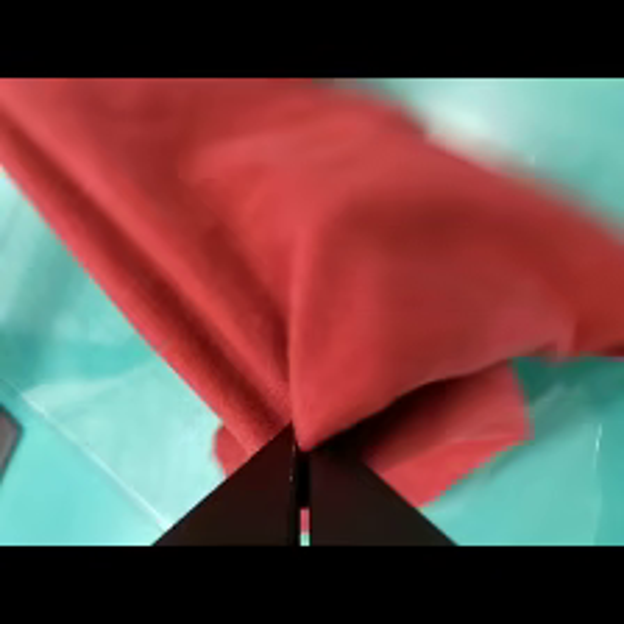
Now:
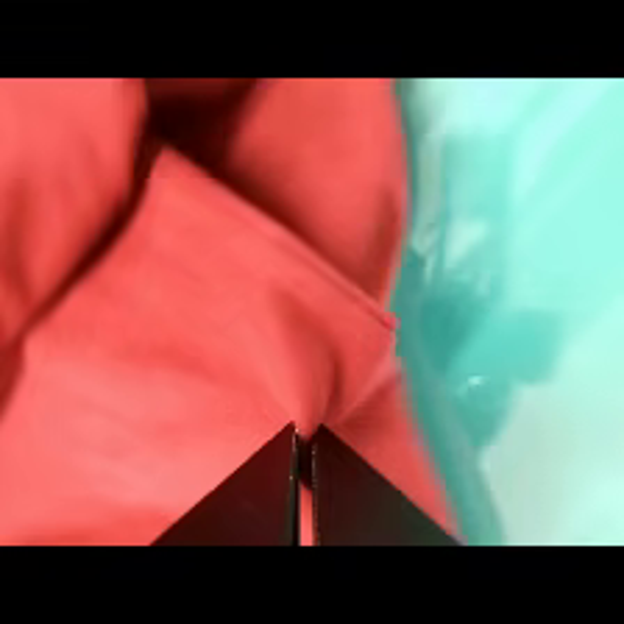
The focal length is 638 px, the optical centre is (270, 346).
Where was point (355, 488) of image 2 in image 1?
on the gripper
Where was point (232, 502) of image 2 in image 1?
on the gripper
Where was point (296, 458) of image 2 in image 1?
on the gripper
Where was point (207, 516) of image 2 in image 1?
on the gripper
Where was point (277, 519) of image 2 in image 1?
on the gripper
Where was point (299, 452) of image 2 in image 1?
on the gripper
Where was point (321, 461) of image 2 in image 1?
on the gripper
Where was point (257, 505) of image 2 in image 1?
on the gripper
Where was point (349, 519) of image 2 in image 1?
on the gripper
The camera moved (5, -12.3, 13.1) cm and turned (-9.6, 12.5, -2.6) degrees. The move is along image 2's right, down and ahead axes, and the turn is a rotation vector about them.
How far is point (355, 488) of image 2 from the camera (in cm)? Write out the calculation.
In image 1: it moves with the camera, so can't triangulate
Depth by eye: about 12.5 cm
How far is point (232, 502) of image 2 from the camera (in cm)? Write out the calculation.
In image 1: it moves with the camera, so can't triangulate
Depth by eye: about 11.9 cm
